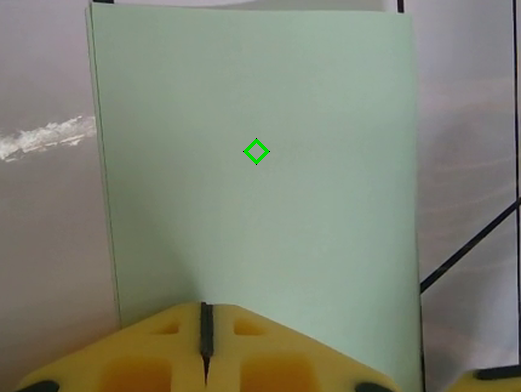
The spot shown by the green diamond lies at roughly 10.5 cm from the camera.
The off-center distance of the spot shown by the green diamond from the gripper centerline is 1.1 cm to the right.
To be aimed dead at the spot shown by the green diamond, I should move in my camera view up.
